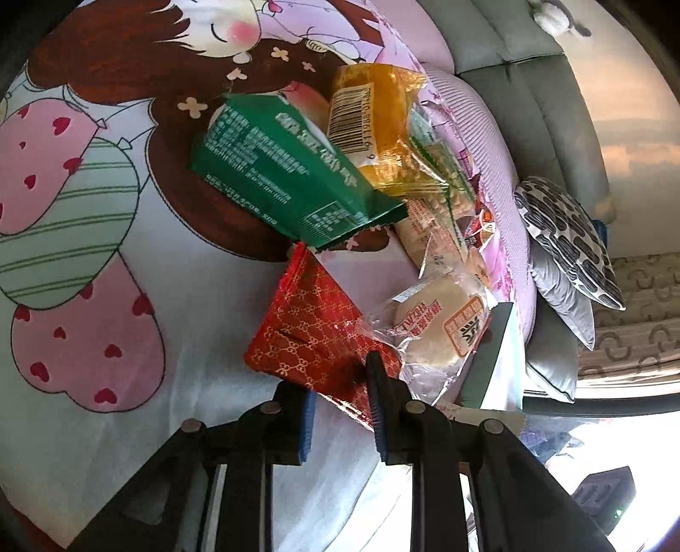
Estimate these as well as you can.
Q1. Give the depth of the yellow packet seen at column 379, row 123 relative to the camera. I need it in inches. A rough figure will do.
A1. 4

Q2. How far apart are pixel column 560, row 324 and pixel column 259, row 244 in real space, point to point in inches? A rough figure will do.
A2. 33

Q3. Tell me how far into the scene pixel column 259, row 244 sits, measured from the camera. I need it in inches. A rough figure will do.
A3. 4

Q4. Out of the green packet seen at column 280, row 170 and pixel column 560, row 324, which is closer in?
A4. green packet seen at column 280, row 170

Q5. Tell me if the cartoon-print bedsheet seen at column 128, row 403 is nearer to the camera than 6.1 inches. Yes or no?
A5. yes

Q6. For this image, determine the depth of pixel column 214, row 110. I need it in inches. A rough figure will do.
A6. 3

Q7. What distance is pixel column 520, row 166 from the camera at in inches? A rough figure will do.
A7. 27

